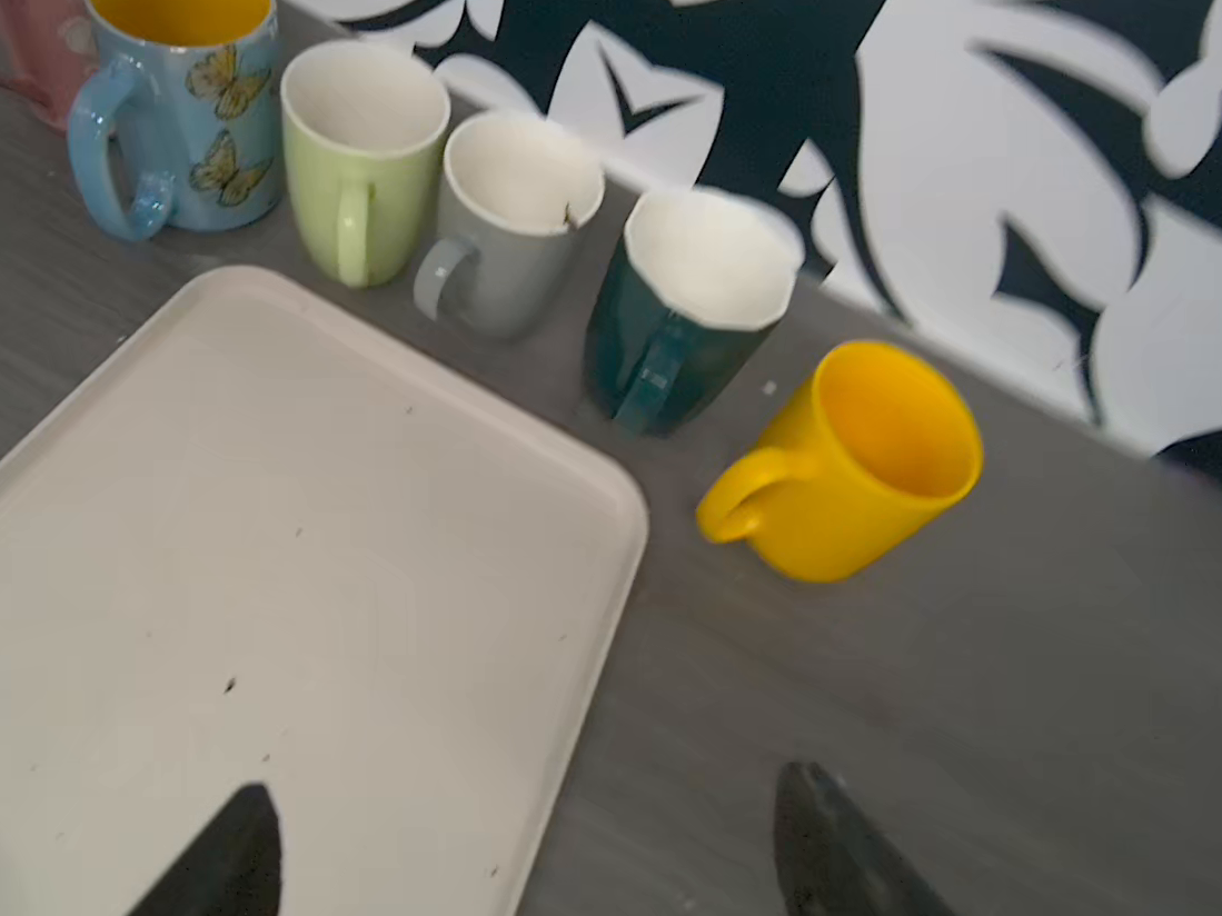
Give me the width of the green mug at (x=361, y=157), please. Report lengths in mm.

It measures about 76 mm.

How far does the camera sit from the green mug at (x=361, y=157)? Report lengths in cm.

It's 34.7 cm away.

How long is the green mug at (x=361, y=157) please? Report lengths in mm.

around 129 mm

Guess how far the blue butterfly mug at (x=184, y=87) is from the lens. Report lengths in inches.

It's roughly 13.9 in from the lens.

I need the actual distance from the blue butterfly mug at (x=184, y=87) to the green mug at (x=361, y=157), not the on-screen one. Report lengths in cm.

It comes to 9.1 cm.

